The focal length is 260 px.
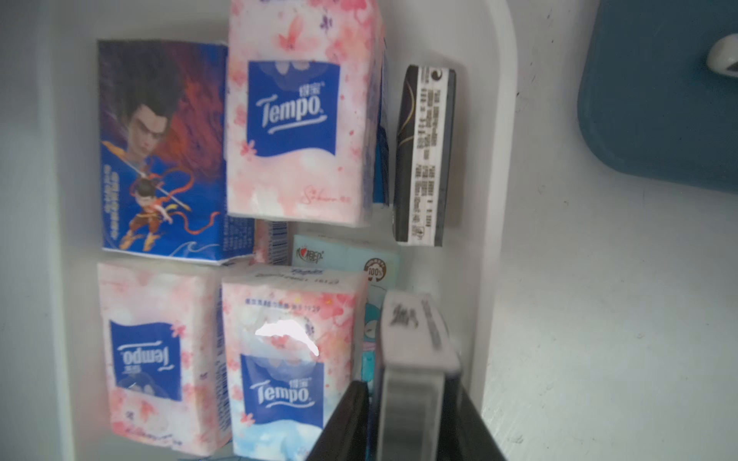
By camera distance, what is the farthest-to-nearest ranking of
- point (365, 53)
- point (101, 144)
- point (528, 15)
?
point (528, 15)
point (101, 144)
point (365, 53)

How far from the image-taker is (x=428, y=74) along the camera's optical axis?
3.73 inches

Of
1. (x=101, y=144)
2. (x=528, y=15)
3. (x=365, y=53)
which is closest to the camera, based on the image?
(x=365, y=53)

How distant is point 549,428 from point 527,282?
84 millimetres

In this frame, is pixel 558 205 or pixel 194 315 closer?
pixel 194 315

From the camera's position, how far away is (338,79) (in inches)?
3.40

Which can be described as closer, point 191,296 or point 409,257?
point 191,296

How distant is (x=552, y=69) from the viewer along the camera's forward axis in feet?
0.441

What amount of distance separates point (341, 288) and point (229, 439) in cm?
8.8

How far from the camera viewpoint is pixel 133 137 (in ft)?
0.341

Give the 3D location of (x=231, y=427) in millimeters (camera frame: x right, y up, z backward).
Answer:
(-67, -80, -117)

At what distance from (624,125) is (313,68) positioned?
0.151 meters

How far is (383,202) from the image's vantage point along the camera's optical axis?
0.418 ft

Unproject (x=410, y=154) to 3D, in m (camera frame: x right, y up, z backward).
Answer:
(0.012, 0.030, -0.098)

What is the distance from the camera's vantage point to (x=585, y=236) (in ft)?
0.463

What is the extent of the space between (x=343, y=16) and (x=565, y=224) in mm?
141

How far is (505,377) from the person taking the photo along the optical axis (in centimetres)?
15.3

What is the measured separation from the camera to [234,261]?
0.112 meters

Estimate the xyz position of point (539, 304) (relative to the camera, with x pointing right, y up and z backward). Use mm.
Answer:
(90, -35, -146)

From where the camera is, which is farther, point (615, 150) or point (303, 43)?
point (615, 150)

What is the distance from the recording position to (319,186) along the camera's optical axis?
0.293 ft

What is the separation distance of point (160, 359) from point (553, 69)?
0.736 feet
